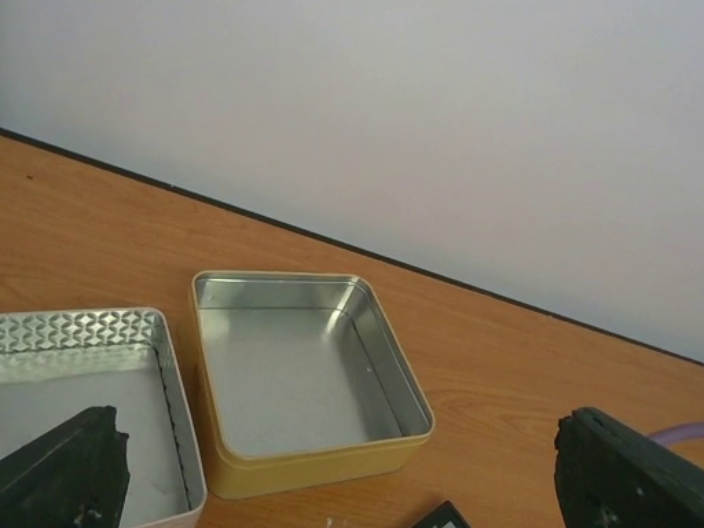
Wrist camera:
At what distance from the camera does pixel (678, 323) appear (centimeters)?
approximately 79.6 cm

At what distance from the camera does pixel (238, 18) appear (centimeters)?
approximately 53.7 cm

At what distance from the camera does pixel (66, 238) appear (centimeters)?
approximately 51.4 cm

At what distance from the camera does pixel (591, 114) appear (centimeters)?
approximately 59.4 cm

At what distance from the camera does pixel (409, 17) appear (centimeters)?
approximately 53.2 cm

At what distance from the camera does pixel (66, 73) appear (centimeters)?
approximately 57.7 cm

